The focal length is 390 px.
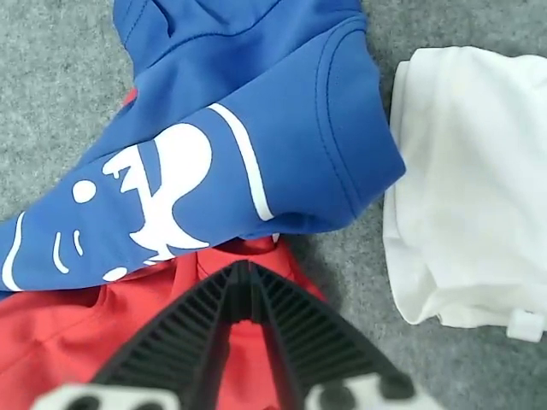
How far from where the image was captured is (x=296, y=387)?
7.6cm

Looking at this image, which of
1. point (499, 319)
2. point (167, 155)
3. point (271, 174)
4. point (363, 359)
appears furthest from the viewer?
point (499, 319)

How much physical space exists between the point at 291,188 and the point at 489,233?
99mm

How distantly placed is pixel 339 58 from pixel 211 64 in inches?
2.41

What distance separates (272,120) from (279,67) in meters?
0.03

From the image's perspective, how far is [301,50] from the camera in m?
0.16

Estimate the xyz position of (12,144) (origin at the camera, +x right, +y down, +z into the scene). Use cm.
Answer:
(-15.3, -3.6, 22.7)

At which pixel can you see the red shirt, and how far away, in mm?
(94, 336), 175 mm

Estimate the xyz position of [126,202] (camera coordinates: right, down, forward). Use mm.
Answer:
(-63, -1, 167)

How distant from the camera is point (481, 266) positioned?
17.6cm

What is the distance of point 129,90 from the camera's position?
0.711 ft

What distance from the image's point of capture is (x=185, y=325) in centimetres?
9.6

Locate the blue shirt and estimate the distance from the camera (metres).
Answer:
(256,110), 0.154 metres

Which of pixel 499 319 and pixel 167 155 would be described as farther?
pixel 499 319

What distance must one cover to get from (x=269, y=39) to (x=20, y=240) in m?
0.16

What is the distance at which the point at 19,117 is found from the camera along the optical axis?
0.739 ft

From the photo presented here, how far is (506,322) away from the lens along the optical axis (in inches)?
7.24

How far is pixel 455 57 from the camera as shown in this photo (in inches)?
6.83
